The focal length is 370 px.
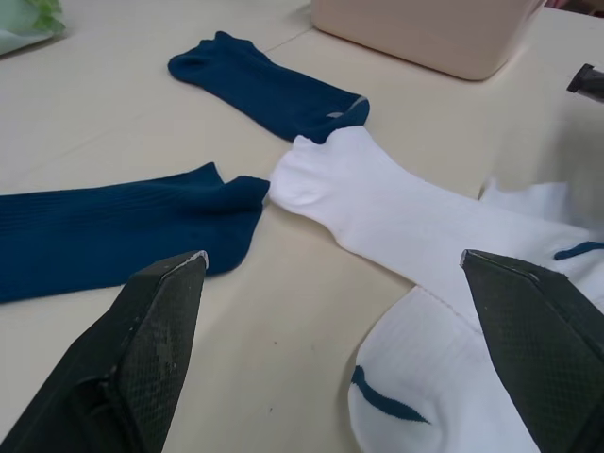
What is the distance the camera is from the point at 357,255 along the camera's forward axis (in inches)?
8.34

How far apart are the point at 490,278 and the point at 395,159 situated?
0.659 feet

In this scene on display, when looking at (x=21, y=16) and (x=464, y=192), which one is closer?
(x=464, y=192)

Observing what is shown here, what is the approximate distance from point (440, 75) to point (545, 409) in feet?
1.218

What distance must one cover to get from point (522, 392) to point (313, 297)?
4.83 inches

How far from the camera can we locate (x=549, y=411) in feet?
0.219

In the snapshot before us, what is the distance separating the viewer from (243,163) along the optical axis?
0.846 feet

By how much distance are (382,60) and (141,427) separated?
0.406 metres

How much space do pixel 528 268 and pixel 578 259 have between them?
170 millimetres

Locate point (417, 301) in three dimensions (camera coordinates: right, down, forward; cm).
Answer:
(6.0, 3.8, 19.2)

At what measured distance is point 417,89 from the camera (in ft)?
1.157

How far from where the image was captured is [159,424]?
6.8 cm

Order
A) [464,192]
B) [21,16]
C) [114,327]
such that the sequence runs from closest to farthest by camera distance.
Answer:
1. [114,327]
2. [464,192]
3. [21,16]

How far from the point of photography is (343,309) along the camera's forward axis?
188mm

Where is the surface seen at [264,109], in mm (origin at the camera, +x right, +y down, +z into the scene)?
(-29, -94, 302)

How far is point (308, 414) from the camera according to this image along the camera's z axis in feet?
0.503

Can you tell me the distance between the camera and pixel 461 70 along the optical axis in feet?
1.182

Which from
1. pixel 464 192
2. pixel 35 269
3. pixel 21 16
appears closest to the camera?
pixel 35 269

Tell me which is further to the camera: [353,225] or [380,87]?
[380,87]

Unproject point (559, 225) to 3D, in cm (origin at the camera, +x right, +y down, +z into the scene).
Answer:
(16.0, -0.1, 23.0)

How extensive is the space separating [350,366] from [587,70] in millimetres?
244

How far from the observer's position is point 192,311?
90mm
